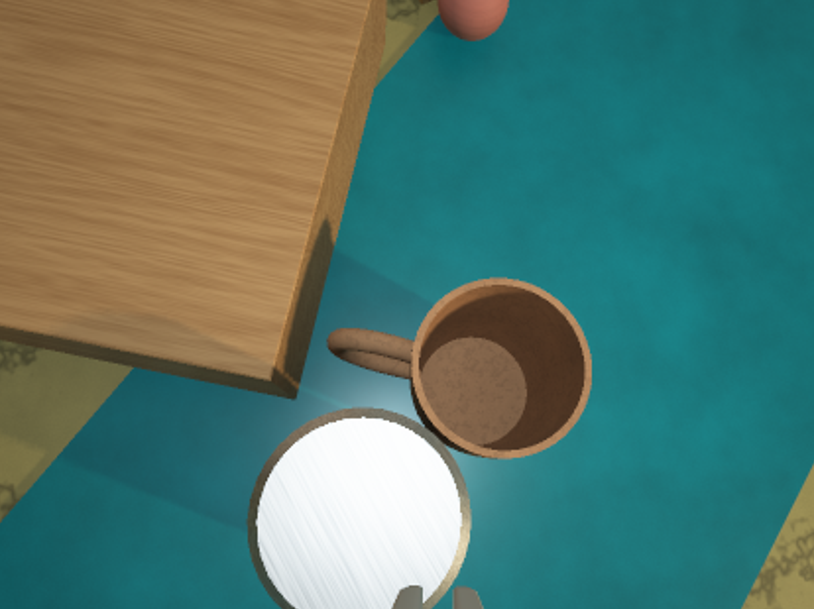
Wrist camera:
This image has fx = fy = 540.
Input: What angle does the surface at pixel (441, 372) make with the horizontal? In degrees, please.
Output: 0
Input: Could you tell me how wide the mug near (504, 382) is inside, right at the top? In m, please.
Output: 0.069
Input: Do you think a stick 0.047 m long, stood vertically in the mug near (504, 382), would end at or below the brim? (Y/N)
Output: Y
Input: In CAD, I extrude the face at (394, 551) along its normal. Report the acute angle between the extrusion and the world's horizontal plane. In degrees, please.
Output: 90
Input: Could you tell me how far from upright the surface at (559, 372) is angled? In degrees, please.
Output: 3
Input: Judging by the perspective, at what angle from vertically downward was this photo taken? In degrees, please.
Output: 17
